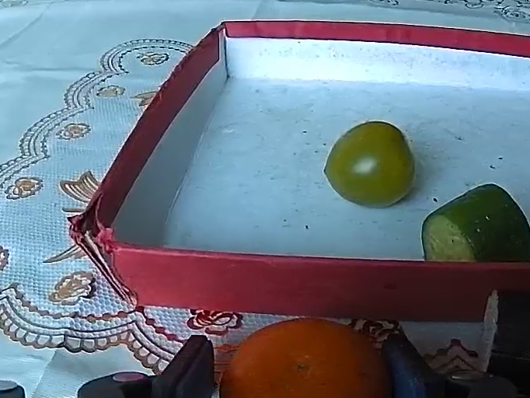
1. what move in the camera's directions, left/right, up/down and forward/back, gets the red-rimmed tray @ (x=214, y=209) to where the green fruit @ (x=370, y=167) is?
right by 0.062 m, up by 0.016 m and back by 0.014 m
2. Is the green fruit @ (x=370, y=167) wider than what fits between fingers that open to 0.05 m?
nope
